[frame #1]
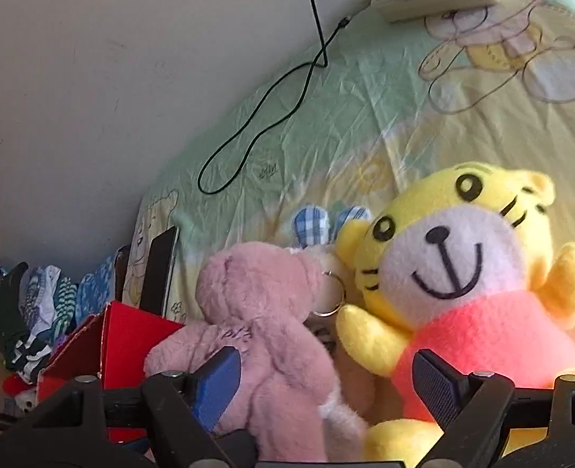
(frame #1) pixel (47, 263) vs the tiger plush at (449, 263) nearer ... The tiger plush at (449, 263).
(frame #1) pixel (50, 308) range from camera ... 81.8 centimeters.
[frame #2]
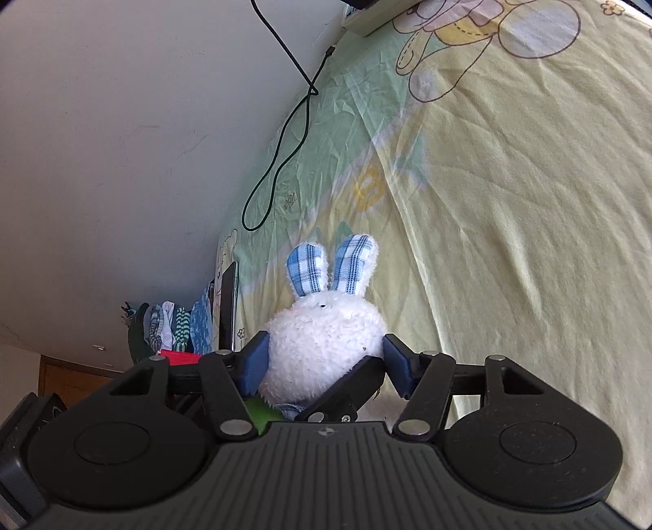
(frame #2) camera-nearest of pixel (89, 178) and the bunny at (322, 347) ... The bunny at (322, 347).
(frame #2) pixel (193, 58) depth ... 35.6 centimeters.
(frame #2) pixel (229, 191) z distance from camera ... 62.3 centimeters.
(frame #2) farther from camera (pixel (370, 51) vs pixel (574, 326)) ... Pixel (370, 51).
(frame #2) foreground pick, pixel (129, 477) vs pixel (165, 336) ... Pixel (129, 477).
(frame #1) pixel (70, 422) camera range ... 7.3 centimeters.
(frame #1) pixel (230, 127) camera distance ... 60.8 centimeters.
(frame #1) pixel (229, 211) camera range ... 50.4 centimeters.
